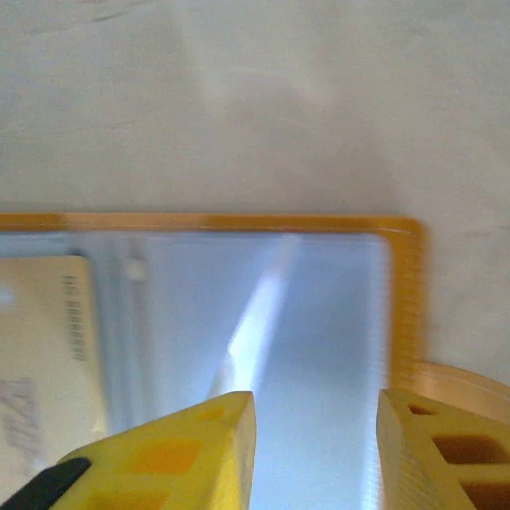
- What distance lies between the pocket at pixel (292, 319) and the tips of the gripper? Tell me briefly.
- Something like 26 millimeters.
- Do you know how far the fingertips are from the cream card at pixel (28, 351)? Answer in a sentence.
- The cream card at pixel (28, 351) is 89 millimeters away.
